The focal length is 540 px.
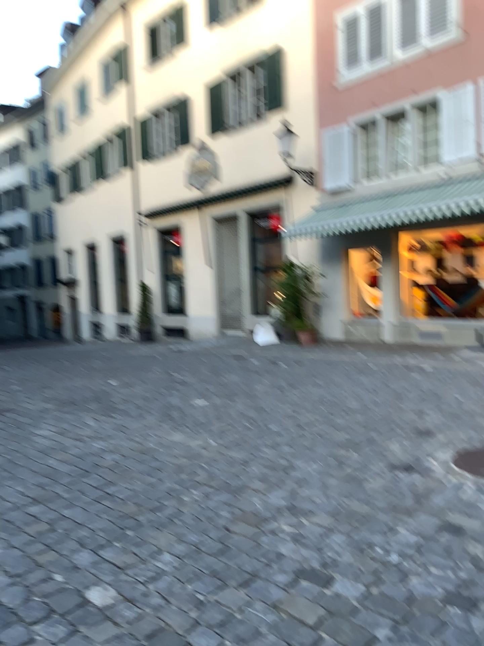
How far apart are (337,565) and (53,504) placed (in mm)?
1718

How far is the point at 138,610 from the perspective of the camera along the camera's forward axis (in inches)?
84.2

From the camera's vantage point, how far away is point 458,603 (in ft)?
7.09

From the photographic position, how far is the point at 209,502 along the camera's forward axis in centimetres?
319

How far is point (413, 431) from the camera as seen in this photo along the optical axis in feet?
14.8

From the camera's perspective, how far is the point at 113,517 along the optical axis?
299cm

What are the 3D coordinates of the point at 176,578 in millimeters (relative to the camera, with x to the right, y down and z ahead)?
(-284, 1154, 2363)

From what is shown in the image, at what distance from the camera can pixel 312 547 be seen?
103 inches

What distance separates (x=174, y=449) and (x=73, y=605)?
2.10 meters

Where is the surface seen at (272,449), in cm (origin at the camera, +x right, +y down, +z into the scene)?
(25, 105, 423)

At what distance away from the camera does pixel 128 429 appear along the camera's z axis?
16.0 feet

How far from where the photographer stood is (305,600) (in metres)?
2.18

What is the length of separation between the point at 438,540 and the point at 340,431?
1937 millimetres

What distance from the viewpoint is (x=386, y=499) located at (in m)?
3.20

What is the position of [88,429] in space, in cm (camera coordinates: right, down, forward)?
(-139, 103, 489)
